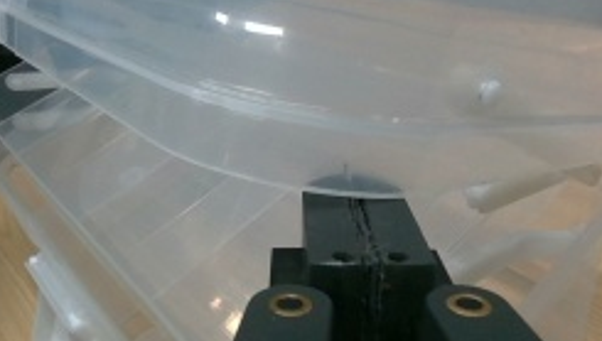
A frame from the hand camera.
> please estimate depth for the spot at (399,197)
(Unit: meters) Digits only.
0.114
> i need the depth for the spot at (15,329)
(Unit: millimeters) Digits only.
356
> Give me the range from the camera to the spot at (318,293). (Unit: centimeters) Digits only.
7.6
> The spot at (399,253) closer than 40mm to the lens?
nope
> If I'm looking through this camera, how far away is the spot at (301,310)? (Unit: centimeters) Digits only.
7.5
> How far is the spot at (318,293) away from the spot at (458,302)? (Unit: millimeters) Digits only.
20
